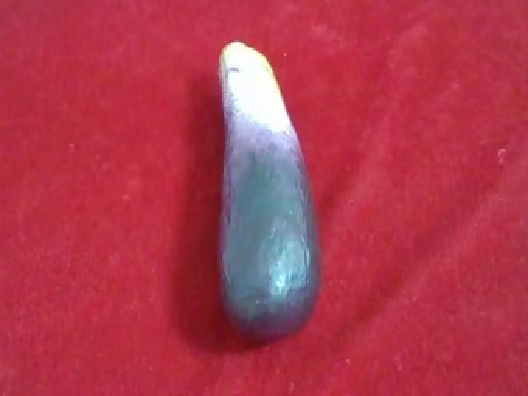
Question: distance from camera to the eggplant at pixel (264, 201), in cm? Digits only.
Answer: 38.8

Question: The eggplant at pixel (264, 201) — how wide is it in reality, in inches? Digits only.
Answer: 1.5

